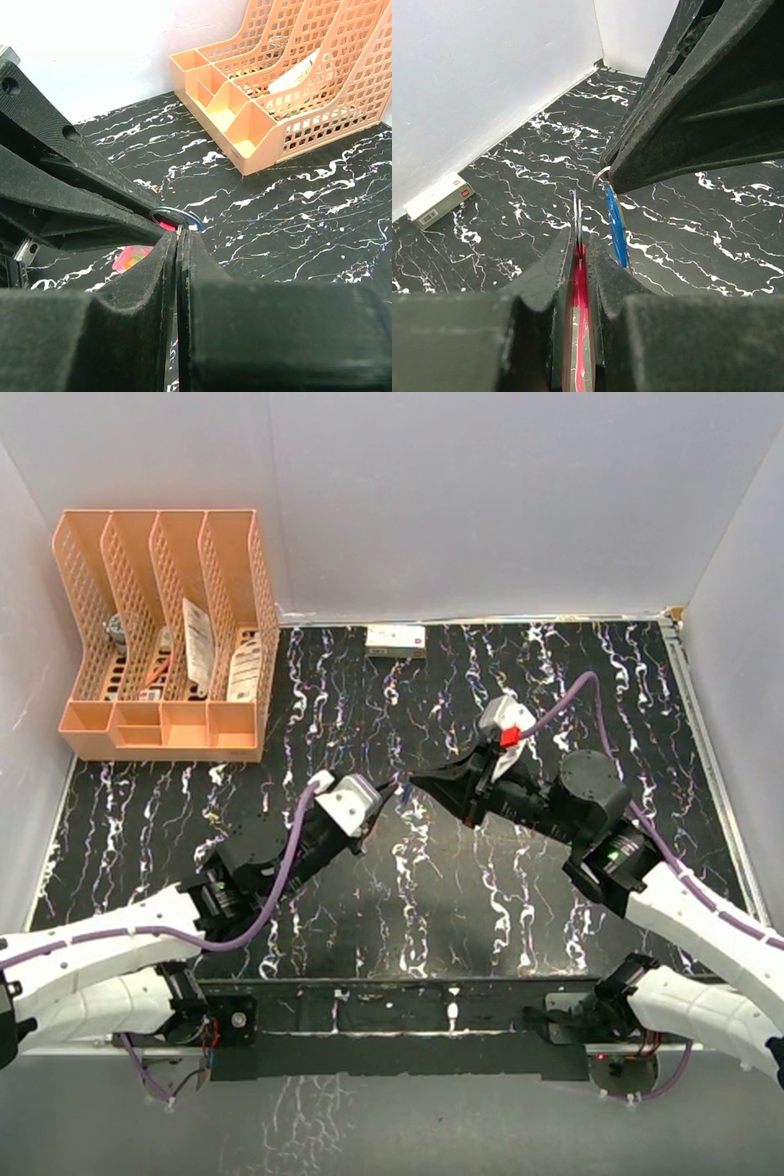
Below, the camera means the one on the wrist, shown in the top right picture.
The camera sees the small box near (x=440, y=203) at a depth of 22.4 inches.
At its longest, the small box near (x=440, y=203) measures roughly 4.3 inches.
